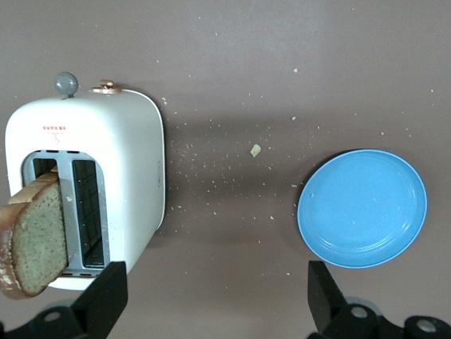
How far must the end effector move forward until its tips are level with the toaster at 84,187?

roughly 18.6 cm

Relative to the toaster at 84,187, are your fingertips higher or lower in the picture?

lower

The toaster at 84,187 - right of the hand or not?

no

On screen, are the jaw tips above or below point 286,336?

above

